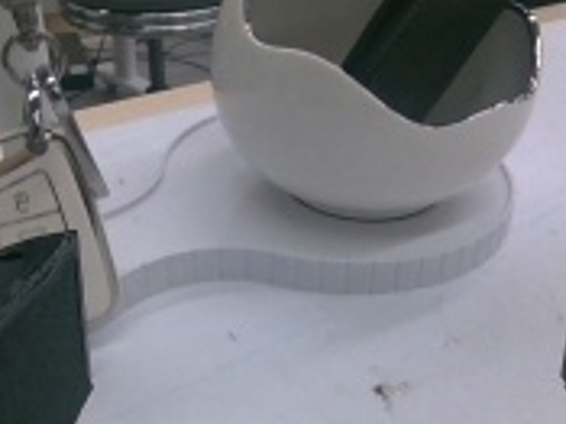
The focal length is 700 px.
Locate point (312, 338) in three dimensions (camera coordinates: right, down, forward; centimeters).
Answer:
(1.1, 4.6, 25.5)

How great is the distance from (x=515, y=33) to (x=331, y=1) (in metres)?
0.083

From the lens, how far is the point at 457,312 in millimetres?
272

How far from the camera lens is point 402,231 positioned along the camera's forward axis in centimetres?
29.6

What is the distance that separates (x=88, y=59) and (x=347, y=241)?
206.5 centimetres

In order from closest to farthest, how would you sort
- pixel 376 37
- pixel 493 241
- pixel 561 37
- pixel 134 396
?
pixel 134 396 < pixel 376 37 < pixel 493 241 < pixel 561 37

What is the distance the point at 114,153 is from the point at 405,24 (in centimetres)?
18.7

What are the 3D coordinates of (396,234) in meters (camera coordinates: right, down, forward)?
(0.047, 0.010, 0.293)

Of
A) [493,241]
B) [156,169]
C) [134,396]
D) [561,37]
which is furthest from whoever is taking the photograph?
[561,37]

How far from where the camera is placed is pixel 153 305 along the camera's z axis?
26.8cm

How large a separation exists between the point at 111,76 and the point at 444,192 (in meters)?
1.941

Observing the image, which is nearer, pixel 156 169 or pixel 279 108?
pixel 279 108

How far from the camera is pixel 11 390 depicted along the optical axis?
76 mm

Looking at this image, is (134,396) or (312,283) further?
(312,283)

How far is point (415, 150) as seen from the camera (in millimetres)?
256

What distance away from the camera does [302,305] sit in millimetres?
272

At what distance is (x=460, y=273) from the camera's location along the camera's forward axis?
11.53 inches

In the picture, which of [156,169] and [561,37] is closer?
[156,169]

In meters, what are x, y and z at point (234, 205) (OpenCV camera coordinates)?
(-0.021, -0.002, 0.309)

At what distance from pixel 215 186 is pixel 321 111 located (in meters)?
0.087

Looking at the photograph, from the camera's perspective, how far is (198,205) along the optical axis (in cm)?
30.8

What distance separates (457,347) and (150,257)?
121mm

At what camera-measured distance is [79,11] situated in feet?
3.671
